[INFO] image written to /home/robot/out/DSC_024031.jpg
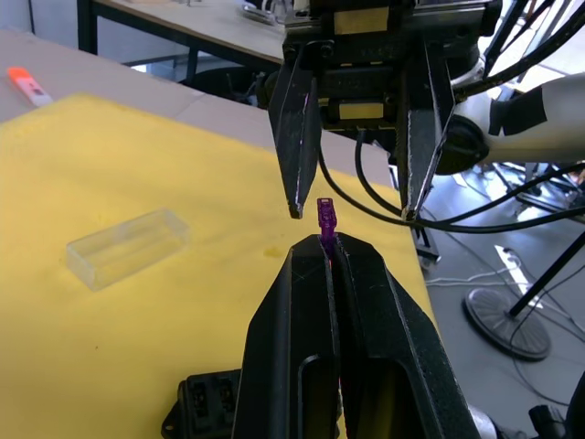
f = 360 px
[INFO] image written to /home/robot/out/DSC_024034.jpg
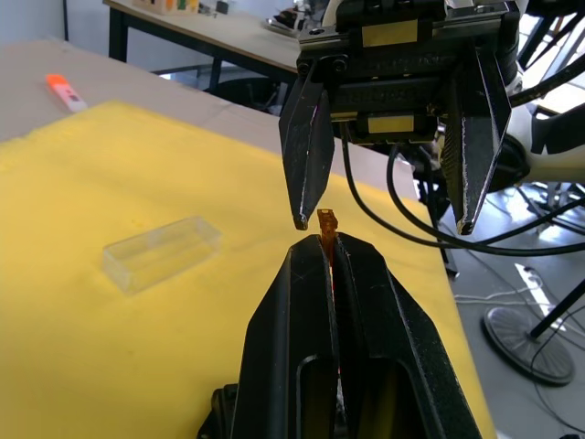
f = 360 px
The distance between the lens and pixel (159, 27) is 1116 millimeters.
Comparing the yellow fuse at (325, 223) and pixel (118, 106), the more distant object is pixel (118, 106).
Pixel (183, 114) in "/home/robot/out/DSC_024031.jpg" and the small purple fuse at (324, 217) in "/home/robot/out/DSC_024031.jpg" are 553 millimeters apart.
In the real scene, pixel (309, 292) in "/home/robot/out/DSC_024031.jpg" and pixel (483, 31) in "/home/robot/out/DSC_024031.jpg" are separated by 109 millimeters, point to point.
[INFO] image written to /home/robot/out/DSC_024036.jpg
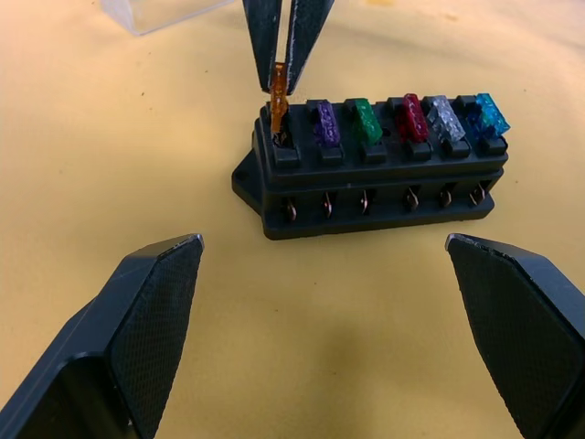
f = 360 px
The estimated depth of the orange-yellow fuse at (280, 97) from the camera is 114 millimeters.
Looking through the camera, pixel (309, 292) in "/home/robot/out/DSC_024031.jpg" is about 68 millimeters away.
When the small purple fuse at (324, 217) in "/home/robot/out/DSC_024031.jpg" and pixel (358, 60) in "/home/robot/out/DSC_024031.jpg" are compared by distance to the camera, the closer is the small purple fuse at (324, 217) in "/home/robot/out/DSC_024031.jpg".
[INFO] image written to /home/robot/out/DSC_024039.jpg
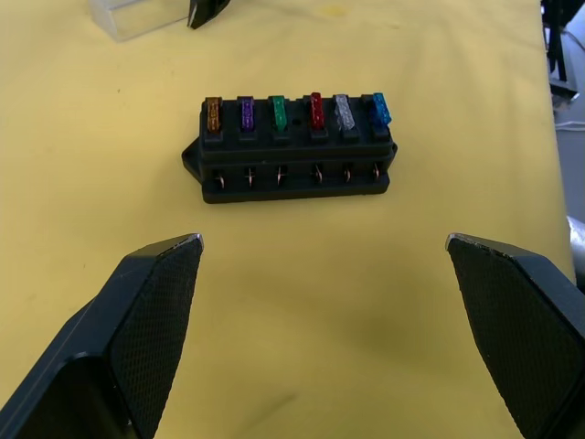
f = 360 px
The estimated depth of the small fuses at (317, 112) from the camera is 165 millimeters.
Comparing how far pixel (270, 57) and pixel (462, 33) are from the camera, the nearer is pixel (270, 57).
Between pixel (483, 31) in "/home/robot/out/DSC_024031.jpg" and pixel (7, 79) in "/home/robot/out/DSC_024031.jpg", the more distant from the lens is pixel (7, 79) in "/home/robot/out/DSC_024031.jpg".
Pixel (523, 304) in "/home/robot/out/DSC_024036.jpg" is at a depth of 69 millimeters.
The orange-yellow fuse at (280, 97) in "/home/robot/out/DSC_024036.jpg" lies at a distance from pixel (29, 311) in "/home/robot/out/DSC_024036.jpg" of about 107 millimeters.
